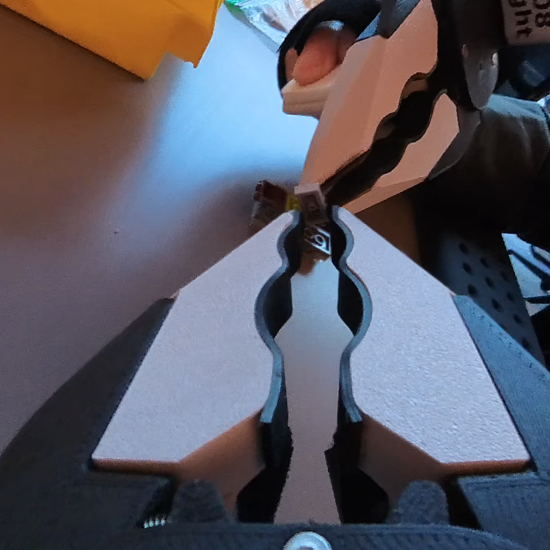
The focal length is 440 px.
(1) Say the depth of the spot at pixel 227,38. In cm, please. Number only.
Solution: 34.1
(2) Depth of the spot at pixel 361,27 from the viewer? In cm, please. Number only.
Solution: 17.3
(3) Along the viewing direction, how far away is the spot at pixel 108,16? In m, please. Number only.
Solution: 0.225
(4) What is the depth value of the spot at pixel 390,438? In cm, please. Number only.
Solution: 6.7
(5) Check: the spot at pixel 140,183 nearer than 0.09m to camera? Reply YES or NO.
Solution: NO
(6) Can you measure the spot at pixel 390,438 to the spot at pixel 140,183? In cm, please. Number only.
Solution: 18.1
